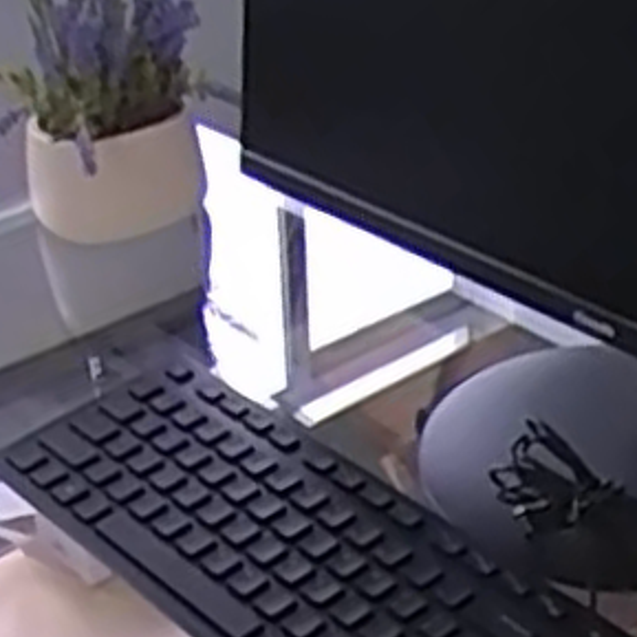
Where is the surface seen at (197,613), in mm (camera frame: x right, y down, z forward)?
(-55, 133, 635)

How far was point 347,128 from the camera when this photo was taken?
4.240 feet

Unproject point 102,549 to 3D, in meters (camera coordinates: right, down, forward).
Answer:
(-0.106, 0.113, 0.692)

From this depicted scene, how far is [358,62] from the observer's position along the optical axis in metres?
1.23

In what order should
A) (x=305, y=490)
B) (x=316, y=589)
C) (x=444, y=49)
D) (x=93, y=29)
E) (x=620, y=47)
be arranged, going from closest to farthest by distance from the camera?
(x=316, y=589) → (x=305, y=490) → (x=93, y=29) → (x=444, y=49) → (x=620, y=47)

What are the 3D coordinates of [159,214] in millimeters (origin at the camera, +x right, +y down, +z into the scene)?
(-111, -72, 1017)

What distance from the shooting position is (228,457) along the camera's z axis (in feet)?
2.38

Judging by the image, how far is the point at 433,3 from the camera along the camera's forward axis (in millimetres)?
1207

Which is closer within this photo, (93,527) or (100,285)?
(93,527)

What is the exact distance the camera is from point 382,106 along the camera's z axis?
1292 mm

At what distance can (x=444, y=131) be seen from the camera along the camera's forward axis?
1.35 m

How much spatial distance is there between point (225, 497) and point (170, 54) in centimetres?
41.9

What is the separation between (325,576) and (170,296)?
522mm

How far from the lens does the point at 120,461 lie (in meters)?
0.73

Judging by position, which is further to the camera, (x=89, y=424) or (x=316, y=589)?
(x=89, y=424)

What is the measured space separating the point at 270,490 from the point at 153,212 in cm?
36.5

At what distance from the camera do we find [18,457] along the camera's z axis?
743 mm

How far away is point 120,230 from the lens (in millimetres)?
1024

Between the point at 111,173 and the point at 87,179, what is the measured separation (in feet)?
0.07

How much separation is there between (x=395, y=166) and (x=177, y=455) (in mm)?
692

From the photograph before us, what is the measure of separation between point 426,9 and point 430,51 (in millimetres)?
52

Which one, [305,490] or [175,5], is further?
[175,5]

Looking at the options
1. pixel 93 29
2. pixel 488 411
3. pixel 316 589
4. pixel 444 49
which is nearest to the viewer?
pixel 316 589
